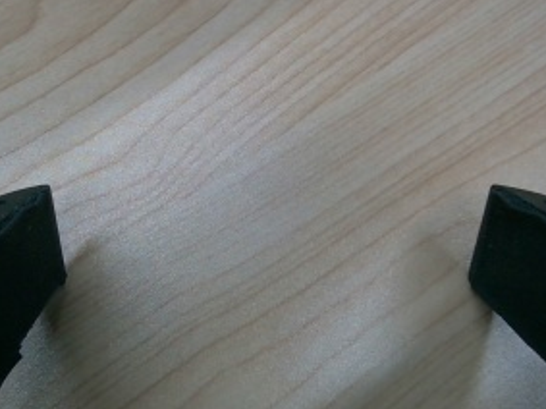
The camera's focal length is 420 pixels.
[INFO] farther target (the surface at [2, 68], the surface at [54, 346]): the surface at [2, 68]
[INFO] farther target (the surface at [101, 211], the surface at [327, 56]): the surface at [327, 56]
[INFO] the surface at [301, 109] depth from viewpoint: 116 millimetres
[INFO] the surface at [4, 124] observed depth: 106 millimetres
